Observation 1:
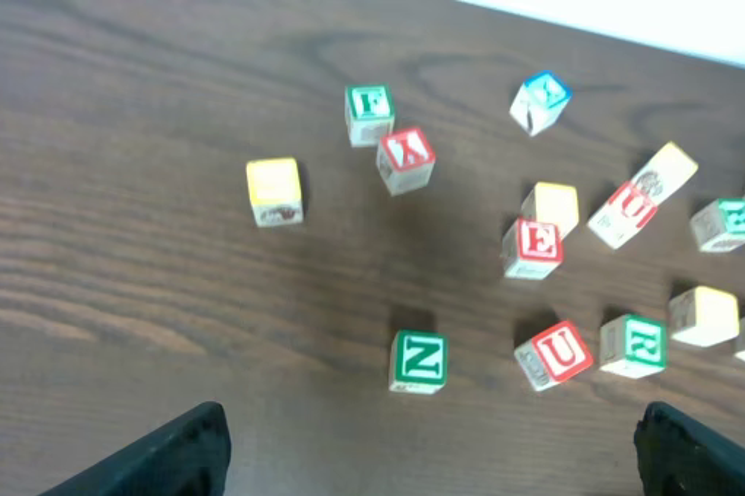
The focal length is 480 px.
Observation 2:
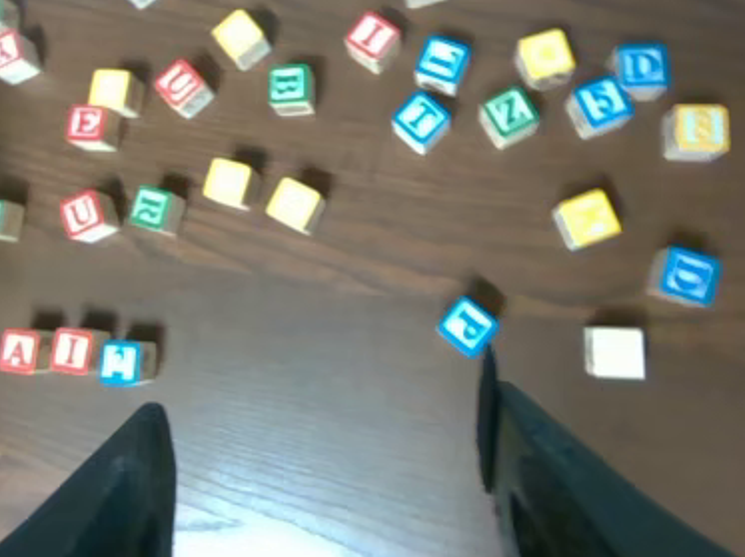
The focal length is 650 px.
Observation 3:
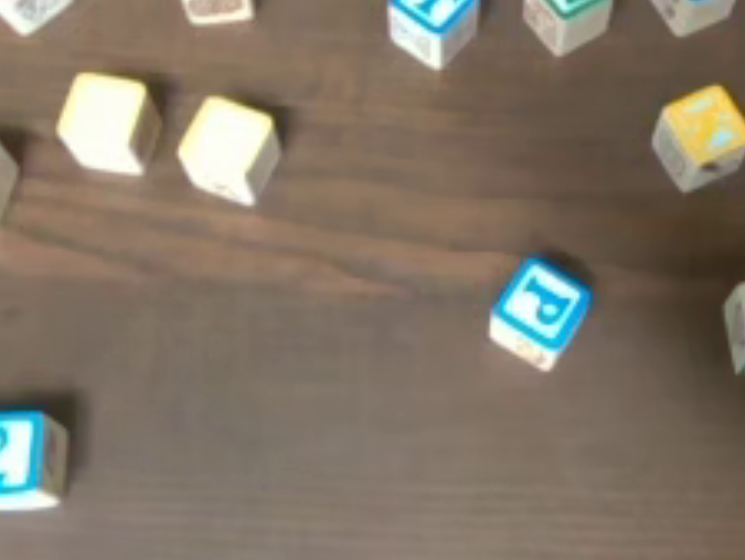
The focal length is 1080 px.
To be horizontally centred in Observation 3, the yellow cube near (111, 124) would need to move right.
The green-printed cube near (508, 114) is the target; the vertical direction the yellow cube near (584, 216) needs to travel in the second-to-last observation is up.
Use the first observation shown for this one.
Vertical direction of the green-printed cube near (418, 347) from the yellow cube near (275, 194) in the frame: down
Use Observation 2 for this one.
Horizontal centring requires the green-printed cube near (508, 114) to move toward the left.
